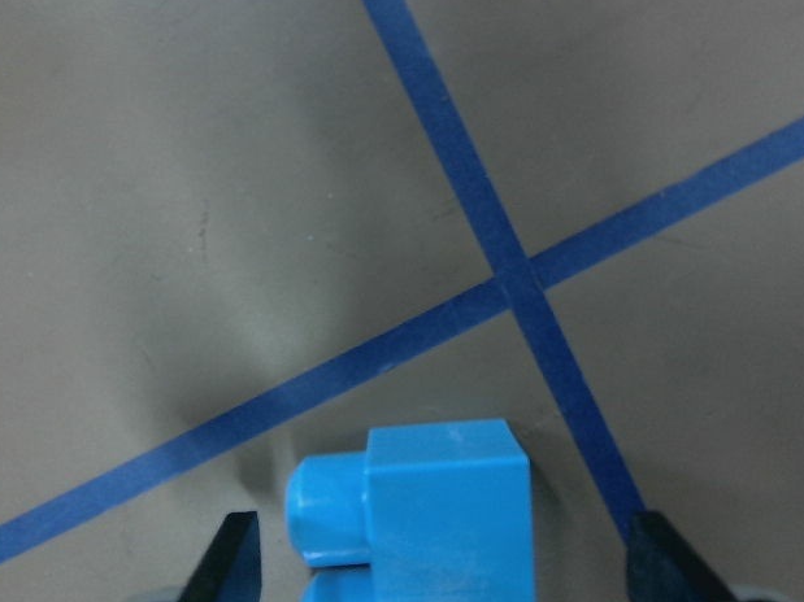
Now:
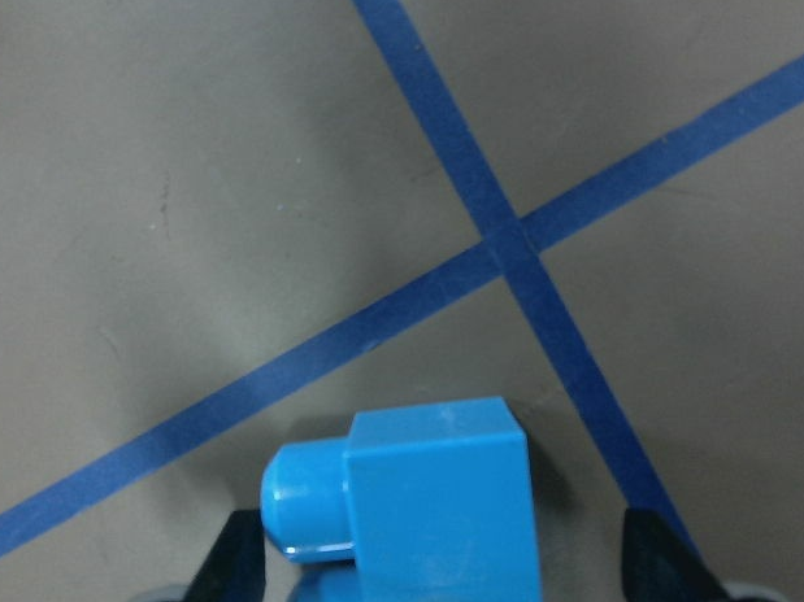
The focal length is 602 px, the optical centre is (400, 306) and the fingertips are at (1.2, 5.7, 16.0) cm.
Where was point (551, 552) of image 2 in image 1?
[541, 562]
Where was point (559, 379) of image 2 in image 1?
[556, 404]
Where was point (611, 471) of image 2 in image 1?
[599, 490]
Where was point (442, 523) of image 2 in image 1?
[450, 535]
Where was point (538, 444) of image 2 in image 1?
[535, 463]
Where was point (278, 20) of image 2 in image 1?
[318, 66]
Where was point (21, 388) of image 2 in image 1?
[59, 394]
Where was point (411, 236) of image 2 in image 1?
[429, 269]
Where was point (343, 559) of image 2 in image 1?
[359, 564]
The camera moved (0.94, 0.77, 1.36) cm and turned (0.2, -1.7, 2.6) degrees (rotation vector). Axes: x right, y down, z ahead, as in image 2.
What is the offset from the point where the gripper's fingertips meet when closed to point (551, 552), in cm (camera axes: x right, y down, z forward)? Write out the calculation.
In image 1: (541, 562)
Lens distortion: small
Without the rotation = (541, 562) rotated by (-0.2, 1.7, -2.6) degrees = (572, 559)
Disparity in x = 572 - 551 = 21 px
Pixels from centre = 572 - 400 = 172 px
Depth = (focal length * move right - pixels from centre * move ahead) / disparity = (602 * 0.94 - 172 * 1.36) / 21 = (565.88 - 233.92) / 21 = 331.96 / 21 = 15.8 cm
Right of the camera = (x - centre x) * depth / focal length = (551 - 400) * 15.8 / 602 = 4.0 cm
Down from the camera = (y - centre y) * depth / focal length = (552 - 306) * 15.8 / 602 = 6.5 cm
From the fingertips = (right, down, depth) - fingertips = (4.0, 6.5, 15.8) - (1.2, 5.7, 16.0) = (2.8, 0.8, -0.2) cm
Between the fingers? maybe
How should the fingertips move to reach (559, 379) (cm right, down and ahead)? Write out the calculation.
In image 1: (556, 404)
Lens distortion: small
Without the rotation = (556, 404) rotated by (-0.2, 1.7, -2.6) degrees = (580, 399)
Disparity in x = 580 - 559 = 21 px
Pixels from centre = 580 - 400 = 180 px
Depth = (focal length * move right - pixels from centre * move ahead) / disparity = (602 * 0.94 - 180 * 1.36) / 21 = (565.88 - 244.8) / 21 = 321.08 / 21 = 15.3 cm
Right of the camera = (x - centre x) * depth / focal length = (559 - 400) * 15.3 / 602 = 4.0 cm
Down from the camera = (y - centre y) * depth / focal length = (379 - 306) * 15.3 / 602 = 1.9 cm
From the fingertips = (right, down, depth) - fingertips = (4.0, 1.9, 15.3) - (1.2, 5.7, 16.0) = (2.8, -3.8, -0.7) cm
Between the fingers? no
